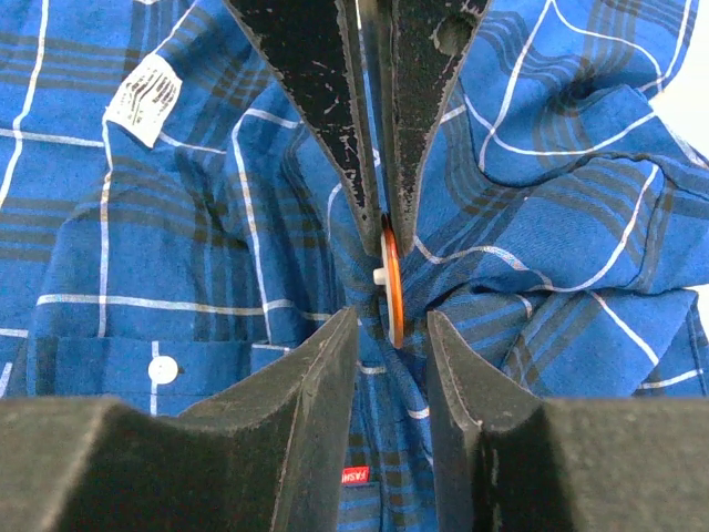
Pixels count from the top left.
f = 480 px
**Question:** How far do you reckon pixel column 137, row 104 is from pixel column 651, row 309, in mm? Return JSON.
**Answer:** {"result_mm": 270}

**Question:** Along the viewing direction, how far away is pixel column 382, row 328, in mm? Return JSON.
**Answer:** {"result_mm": 181}

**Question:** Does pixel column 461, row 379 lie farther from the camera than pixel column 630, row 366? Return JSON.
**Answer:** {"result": false}

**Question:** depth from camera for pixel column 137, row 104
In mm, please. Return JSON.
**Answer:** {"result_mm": 262}

